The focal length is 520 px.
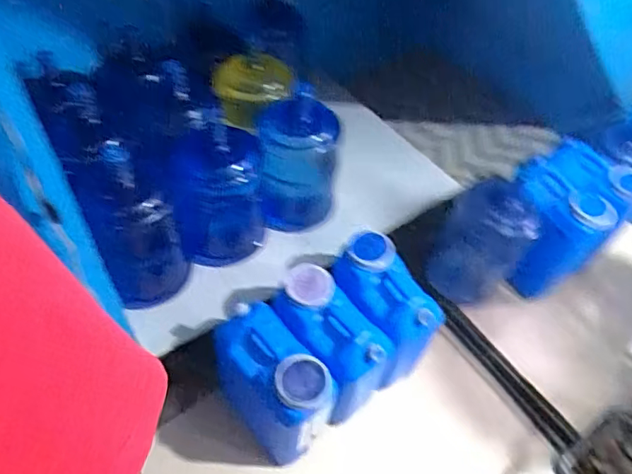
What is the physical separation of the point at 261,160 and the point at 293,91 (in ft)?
0.713

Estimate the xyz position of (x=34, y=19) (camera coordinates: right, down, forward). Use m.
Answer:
(-0.690, -0.533, 1.288)

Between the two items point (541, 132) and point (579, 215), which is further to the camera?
point (541, 132)

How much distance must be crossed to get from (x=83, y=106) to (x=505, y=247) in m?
1.246

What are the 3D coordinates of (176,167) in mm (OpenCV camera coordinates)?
(-377, -188, 1417)

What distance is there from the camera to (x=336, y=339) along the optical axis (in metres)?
1.287

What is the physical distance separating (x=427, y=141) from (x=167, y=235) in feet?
4.018

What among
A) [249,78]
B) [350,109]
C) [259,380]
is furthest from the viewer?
[350,109]

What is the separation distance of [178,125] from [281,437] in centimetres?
89.0

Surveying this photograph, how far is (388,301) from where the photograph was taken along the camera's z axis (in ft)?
4.527

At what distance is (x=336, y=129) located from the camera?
5.043ft

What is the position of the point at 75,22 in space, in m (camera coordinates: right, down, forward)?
(-0.625, -0.555, 1.363)

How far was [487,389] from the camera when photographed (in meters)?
1.517

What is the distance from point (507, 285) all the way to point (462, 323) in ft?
0.928

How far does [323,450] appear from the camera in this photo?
1.671 m

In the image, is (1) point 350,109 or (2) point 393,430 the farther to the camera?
(1) point 350,109

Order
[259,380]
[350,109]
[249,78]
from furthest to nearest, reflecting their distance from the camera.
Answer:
[350,109]
[249,78]
[259,380]

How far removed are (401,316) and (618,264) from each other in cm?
113.0

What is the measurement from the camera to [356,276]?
140.0 centimetres

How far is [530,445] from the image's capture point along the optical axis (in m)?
1.444

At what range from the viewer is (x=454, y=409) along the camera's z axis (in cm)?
156.0

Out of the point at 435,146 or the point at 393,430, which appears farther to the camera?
the point at 435,146

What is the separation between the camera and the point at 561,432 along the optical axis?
1.411 m
